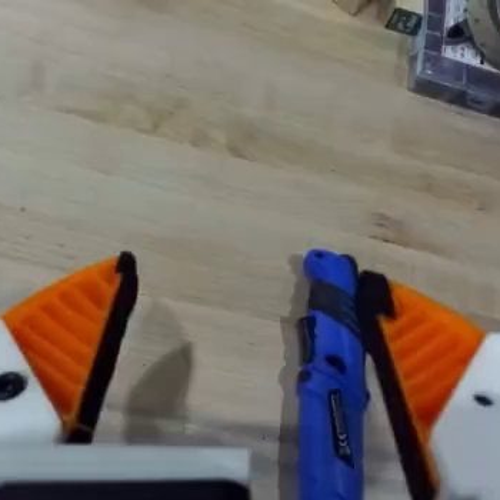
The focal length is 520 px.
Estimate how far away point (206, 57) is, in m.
0.488
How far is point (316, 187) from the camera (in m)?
0.462
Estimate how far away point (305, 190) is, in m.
0.459
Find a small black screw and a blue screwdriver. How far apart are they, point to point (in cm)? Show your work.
Small black screw: at (7, 386), depth ≈ 14.8 cm
Blue screwdriver: at (330, 376), depth ≈ 36.8 cm
Difference across the image ≈ 13.9 cm
Depth difference = 36.8 − 14.8 = 22.0 cm
Straight-line distance = √(difference across the image² + depth difference²) = √(13.9² + 22.0²) = 26.0 cm
